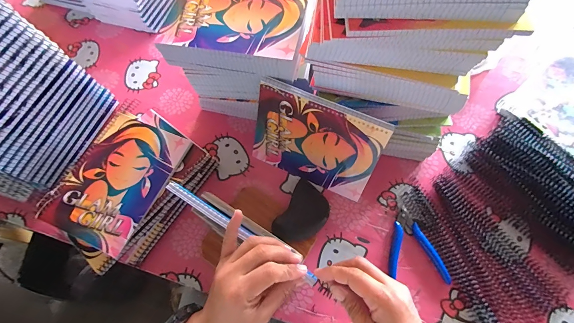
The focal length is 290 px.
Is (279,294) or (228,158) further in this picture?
(228,158)

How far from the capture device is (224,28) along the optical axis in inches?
16.20

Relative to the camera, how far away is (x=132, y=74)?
604 mm

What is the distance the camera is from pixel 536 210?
44.6 centimetres

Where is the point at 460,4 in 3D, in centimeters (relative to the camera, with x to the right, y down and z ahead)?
(18.1, -16.4, 30.2)

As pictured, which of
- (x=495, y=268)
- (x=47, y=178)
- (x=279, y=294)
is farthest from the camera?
(x=47, y=178)

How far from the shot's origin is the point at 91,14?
26.02 inches

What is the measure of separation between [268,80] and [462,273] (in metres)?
0.397

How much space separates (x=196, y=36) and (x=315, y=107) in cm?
19.5

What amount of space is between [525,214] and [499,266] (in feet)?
0.327

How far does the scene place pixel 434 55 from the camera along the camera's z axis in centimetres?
33.8

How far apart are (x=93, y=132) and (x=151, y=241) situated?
25.2cm

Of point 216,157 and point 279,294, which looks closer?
point 279,294

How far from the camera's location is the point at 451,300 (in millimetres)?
414

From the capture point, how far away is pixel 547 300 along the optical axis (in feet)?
1.313

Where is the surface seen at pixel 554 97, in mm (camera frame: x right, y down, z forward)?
(497, -118, 537)

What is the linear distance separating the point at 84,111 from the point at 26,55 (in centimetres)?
12.1

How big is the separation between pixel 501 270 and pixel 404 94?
0.291 metres

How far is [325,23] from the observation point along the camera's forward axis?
0.335 meters

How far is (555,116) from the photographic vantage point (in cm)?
51.6

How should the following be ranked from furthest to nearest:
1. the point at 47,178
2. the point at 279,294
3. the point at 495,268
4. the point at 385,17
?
the point at 47,178, the point at 495,268, the point at 385,17, the point at 279,294

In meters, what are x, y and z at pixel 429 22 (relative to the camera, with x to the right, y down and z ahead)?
(0.154, -0.151, 0.314)

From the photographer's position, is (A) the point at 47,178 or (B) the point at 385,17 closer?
(B) the point at 385,17
